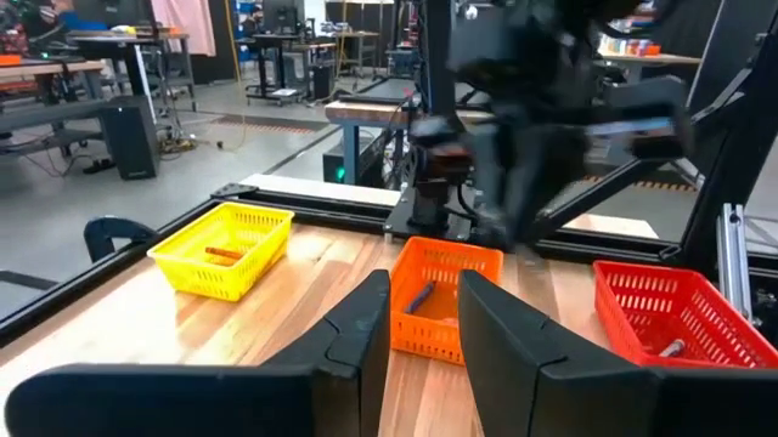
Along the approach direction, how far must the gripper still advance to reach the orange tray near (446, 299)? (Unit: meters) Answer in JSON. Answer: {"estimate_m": 0.315}
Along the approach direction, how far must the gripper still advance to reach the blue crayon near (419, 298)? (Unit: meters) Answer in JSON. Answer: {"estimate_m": 0.304}
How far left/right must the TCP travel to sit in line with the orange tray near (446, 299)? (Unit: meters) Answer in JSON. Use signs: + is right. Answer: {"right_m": 0.055}
